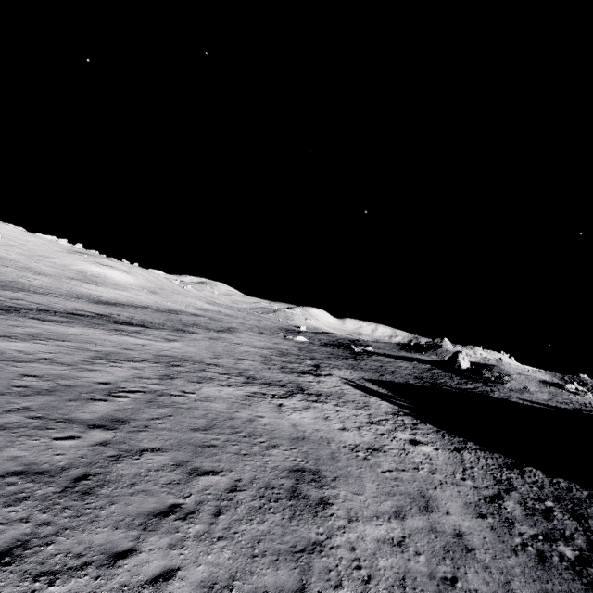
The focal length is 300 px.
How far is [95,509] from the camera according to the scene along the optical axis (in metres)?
7.76

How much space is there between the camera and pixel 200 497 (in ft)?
30.3

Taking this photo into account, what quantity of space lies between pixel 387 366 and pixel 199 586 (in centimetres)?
4974

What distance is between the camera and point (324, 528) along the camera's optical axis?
933cm

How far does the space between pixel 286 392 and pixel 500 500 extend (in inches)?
572

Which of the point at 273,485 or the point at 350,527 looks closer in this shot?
the point at 350,527

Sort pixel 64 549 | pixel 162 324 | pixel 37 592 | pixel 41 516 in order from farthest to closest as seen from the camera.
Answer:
pixel 162 324, pixel 41 516, pixel 64 549, pixel 37 592

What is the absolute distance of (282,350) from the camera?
48.2 meters

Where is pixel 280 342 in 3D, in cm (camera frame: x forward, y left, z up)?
(5988, 327, -926)

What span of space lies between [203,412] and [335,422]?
29.0 feet

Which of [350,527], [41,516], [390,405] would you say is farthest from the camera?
[390,405]

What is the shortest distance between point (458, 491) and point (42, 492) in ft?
53.6

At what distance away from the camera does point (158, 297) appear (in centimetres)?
7881

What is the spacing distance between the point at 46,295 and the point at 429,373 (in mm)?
59035

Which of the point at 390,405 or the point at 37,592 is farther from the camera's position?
the point at 390,405

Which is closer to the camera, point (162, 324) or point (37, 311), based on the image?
point (37, 311)

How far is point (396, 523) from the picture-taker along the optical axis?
10.6 metres

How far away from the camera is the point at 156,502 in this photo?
854 centimetres

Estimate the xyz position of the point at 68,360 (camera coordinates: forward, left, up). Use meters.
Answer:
(17.92, 13.81, -3.89)

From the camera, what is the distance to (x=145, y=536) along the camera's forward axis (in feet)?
24.1

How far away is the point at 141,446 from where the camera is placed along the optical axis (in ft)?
36.5

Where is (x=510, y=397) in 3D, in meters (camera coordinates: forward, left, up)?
(39.06, -28.14, -13.37)

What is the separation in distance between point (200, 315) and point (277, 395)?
179 feet
